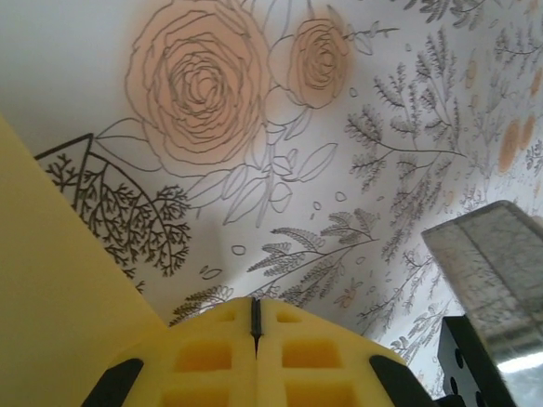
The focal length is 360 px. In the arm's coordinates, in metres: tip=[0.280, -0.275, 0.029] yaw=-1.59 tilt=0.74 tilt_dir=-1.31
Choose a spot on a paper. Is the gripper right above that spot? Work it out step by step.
Paper: at (23, 269)
Spot straight below the gripper: (221, 294)
Error right in the picture ≈ -0.047 m
Error up in the picture ≈ 0.027 m
Picture right, in the arm's axes = (cos(yaw), sin(yaw)) = (cos(-1.59), sin(-1.59)) = (-0.019, -1.000)
Picture up, in the arm's axes = (-sin(yaw), cos(yaw)) = (1.000, -0.019)
Move = error right · picture right + error up · picture up = -0.047 · (-0.019, -1.000) + 0.027 · (1.000, -0.019) = (0.028, 0.046) m
Goal = tip + move = (0.280, -0.275) + (0.028, 0.046) = (0.308, -0.229) m
Distance to move = √(0.028² + 0.046²) = 0.054 m
Lined up (within 0.02 m)? 0.054 ≥ 0.02, so no
